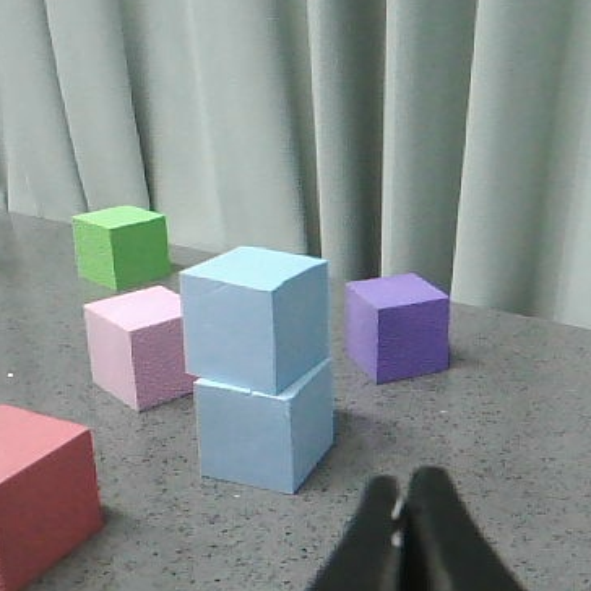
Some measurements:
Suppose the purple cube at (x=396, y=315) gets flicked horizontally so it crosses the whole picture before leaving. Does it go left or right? Left.
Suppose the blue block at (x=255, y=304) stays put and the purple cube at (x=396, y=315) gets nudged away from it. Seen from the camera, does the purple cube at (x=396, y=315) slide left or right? Right.
